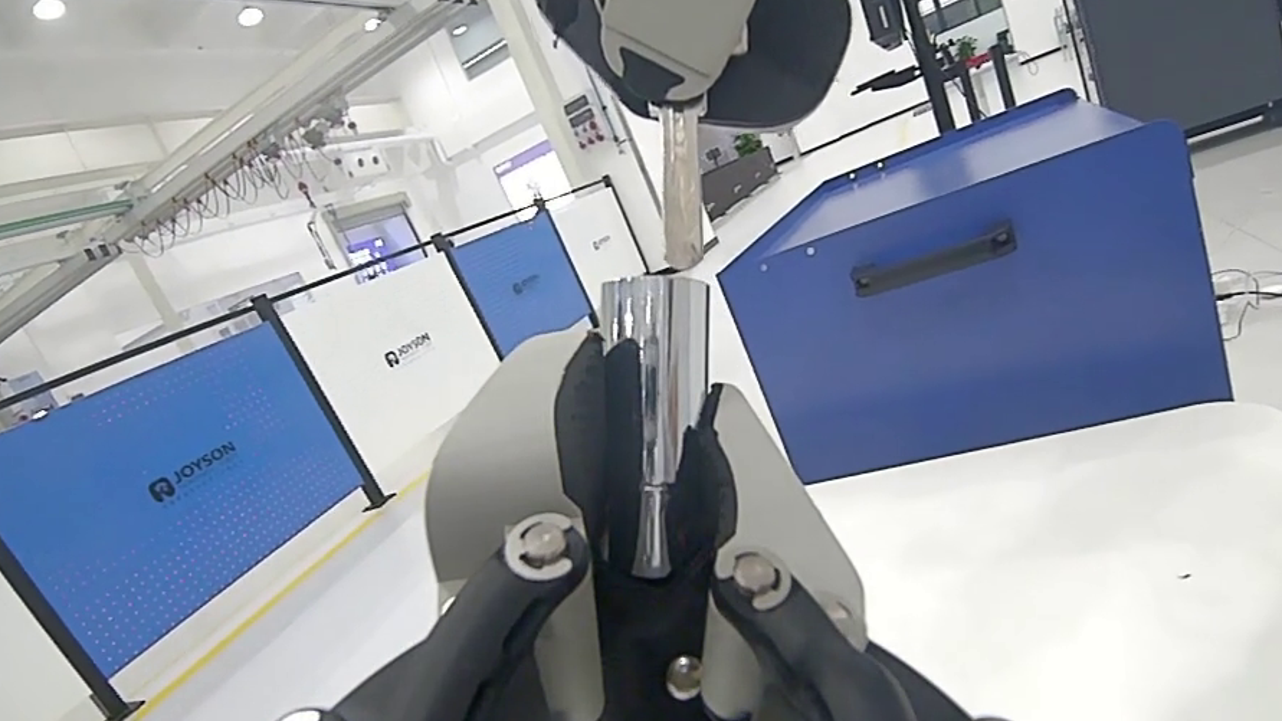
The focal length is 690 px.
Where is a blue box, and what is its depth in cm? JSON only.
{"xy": [980, 302], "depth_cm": 62.0}
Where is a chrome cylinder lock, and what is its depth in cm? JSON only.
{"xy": [658, 350], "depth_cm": 11.4}
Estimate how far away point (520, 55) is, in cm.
528.8
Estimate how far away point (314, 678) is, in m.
2.101
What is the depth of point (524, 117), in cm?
617.7
